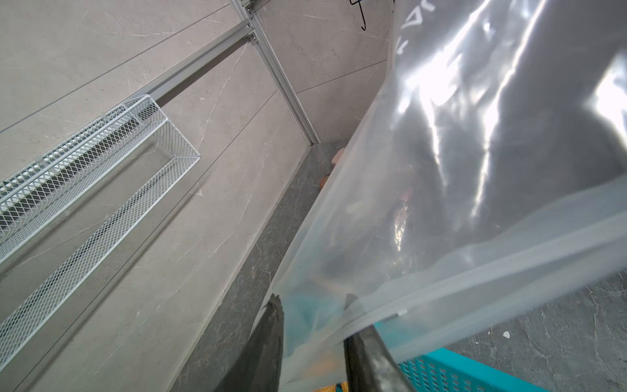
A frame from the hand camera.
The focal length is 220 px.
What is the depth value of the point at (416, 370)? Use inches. 10.3
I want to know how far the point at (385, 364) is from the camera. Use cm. 6.4
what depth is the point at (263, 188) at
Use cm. 71.2
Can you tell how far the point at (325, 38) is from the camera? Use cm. 62.9
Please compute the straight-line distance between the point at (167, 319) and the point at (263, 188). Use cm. 39.0
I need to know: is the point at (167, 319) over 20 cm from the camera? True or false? true
